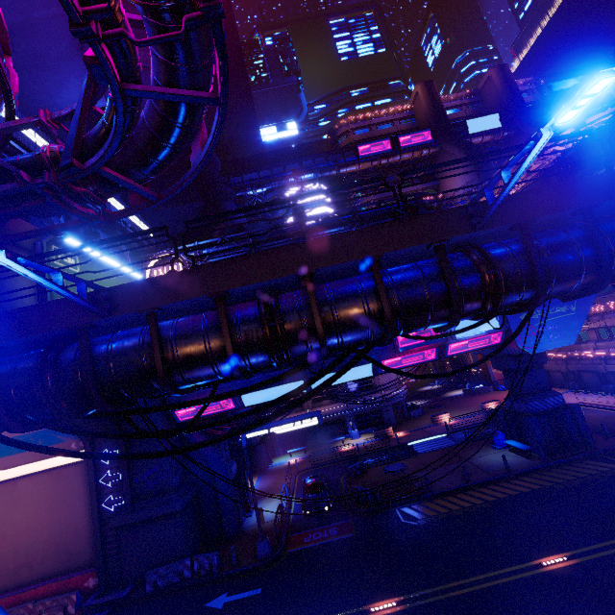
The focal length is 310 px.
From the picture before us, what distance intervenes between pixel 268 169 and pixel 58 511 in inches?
2122

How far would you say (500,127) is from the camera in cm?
5719

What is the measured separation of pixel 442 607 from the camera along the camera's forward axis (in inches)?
479

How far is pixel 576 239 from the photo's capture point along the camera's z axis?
7055mm

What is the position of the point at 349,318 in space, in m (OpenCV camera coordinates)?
(0.92, 0.24, 6.79)

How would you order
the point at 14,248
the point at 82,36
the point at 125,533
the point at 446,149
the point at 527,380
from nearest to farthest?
the point at 82,36 → the point at 14,248 → the point at 125,533 → the point at 527,380 → the point at 446,149

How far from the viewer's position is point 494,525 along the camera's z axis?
16328 millimetres

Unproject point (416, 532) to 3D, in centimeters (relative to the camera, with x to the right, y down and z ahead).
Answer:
(613, 1266, 1728)

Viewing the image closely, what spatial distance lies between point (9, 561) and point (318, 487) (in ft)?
65.7

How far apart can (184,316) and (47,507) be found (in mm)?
22981

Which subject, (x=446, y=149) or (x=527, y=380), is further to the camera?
(x=446, y=149)

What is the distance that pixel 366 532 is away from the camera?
18.5 m

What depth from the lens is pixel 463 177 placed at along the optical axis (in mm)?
53594

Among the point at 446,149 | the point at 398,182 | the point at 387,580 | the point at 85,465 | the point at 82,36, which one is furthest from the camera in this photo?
the point at 398,182

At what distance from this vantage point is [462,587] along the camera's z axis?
12.9 m

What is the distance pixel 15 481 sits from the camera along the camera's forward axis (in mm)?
20109

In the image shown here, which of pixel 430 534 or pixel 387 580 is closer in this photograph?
pixel 387 580

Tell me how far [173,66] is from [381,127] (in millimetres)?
69541

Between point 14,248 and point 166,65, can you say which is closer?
point 166,65

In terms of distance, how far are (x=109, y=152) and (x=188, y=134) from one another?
206 cm

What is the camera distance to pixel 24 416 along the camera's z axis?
266 inches

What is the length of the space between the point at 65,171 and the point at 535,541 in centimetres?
2330

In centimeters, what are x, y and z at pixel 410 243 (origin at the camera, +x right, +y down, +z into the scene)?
(226, -140, 671)
